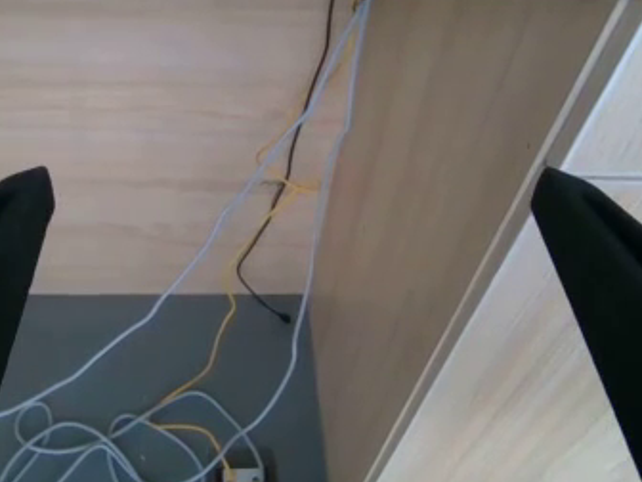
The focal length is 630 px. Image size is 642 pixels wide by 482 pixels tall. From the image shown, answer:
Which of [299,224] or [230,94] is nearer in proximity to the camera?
[230,94]

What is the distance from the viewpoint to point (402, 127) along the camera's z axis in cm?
71.1

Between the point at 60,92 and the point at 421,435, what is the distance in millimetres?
677

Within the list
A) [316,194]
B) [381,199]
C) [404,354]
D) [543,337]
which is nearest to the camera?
[543,337]

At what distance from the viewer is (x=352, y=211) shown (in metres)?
0.93

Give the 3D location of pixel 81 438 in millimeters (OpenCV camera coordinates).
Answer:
(-417, 344, 1084)

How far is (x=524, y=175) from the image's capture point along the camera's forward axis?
45.2cm

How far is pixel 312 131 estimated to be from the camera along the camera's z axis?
98.3 centimetres

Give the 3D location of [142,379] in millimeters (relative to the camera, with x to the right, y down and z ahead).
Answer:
(-330, 255, 1157)

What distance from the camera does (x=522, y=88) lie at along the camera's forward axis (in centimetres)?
45.1

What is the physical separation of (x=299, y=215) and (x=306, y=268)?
15.4 cm

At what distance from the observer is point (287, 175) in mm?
1056

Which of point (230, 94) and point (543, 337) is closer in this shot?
point (543, 337)

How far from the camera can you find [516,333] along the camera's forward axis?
1.892 ft

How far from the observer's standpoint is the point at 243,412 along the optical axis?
1.15 meters

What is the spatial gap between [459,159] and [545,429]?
349 millimetres

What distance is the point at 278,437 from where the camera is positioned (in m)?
1.14

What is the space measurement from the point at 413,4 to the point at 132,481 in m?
0.86

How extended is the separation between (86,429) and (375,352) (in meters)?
0.58

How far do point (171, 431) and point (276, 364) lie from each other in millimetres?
227

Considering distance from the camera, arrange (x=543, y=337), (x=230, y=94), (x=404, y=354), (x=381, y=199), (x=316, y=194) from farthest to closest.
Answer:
(x=316, y=194) → (x=230, y=94) → (x=381, y=199) → (x=404, y=354) → (x=543, y=337)

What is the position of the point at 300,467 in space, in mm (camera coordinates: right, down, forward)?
(-37, 387, 1112)

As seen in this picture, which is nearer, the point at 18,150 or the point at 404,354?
the point at 404,354
